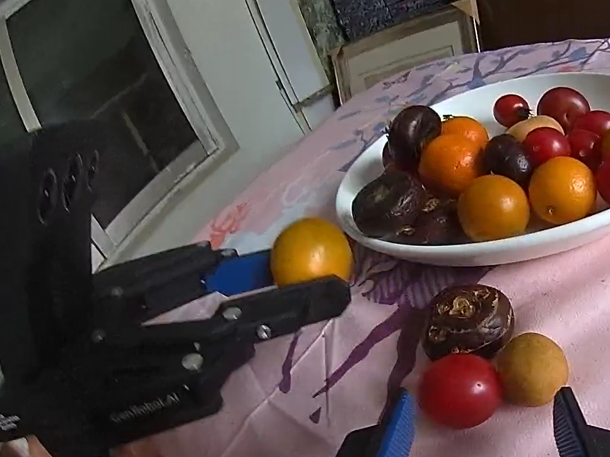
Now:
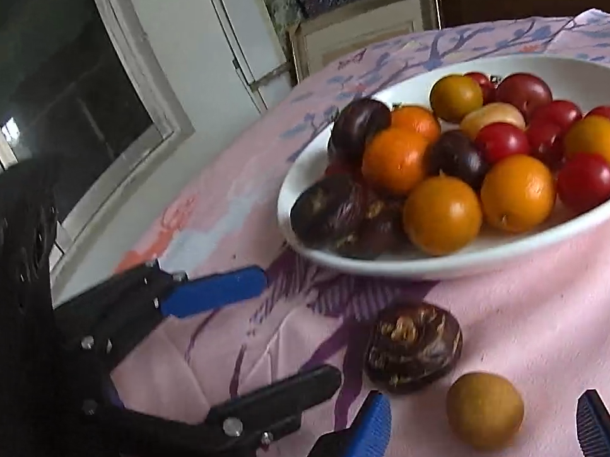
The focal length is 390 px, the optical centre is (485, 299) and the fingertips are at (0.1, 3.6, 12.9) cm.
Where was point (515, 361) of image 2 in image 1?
[561, 336]
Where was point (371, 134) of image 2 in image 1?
[425, 138]
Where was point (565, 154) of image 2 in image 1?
[603, 158]
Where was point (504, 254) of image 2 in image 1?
[550, 240]
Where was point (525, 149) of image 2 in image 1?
[567, 152]
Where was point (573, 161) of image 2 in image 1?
out of view
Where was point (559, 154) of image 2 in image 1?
[598, 158]
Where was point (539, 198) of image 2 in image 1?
[581, 192]
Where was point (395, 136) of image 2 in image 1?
[448, 142]
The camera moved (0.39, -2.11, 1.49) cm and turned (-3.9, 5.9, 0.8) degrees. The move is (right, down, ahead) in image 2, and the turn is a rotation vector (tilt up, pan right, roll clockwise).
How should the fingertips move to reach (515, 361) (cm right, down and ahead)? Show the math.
Same point in image 1: (561, 336)
Lens distortion: small
With the camera's turn undone = (561, 336) rotated by (3.9, -5.9, -0.8) degrees = (520, 308)
Disparity in y = 308 − 361 = -53 px
Pixels from centre = 308 − 299 = 9 px
Depth = (focal length × move down − pixels from centre × move ahead) ÷ disparity = (390 × (-2.11) − 9 × 1.49) ÷ (-53) = (-822.9 − 13.41) ÷ (-53) = -836.31 ÷ (-53) = 15.8 cm
Right of the camera = (x − centre x) × depth ÷ focal length = (515 − 485) × 15.8 ÷ 390 = 1.2 cm
Down from the camera = (y − centre y) × depth ÷ focal length = (361 − 299) × 15.8 ÷ 390 = 2.5 cm
From the fingertips = (right, down, depth) − fingertips = (1.2, 2.5, 15.8) − (0.1, 3.6, 12.9) = (1.1, -1.1, 2.9) cm
Would the fingertips close on that exact spot? no
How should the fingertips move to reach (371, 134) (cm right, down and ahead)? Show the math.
Same point in image 1: (425, 138)
Lens distortion: too large to triangulate
Estimated depth ≈ 20.9 cm
Right of the camera ≈ -6.8 cm
Down from the camera ≈ -9.8 cm
From the fingertips = (right, down, depth) − fingertips = (-6.8, -9.8, 20.9) − (0.1, 3.6, 12.9) = (-6.9, -13.4, 8.0) cm
Would the fingertips close on that exact spot? no
